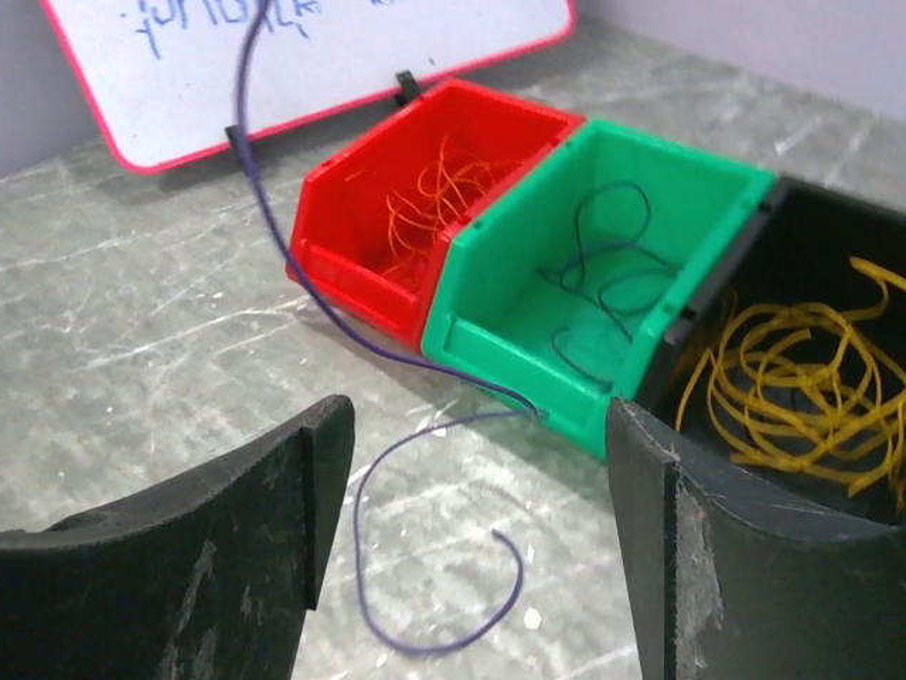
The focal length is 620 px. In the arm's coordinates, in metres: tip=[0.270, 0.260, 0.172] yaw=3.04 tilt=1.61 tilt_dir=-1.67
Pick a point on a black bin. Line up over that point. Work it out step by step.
Black bin: pixel (817, 227)
Spot straight below the gripper: (516, 631)
Gap right in the picture ≈ 0.171 m
Gap up in the picture ≈ 0.184 m
Picture right, in the arm's axes = (cos(yaw), sin(yaw)) = (cos(3.04), sin(3.04)) = (-0.995, 0.101)
Picture up, in the arm's axes = (-sin(yaw), cos(yaw)) = (-0.101, -0.995)
Move = gap right × picture right + gap up × picture up = 0.171 × (-0.995, 0.101) + 0.184 × (-0.101, -0.995) = (-0.189, -0.166) m
Target = tip + move = (0.270, 0.260) + (-0.189, -0.166) = (0.081, 0.094) m
Length of the move = √((-0.189)² + (-0.166)²) = 0.252 m
Lined up to begin with (within 0.02 m)? 0.252 ≥ 0.02, so no
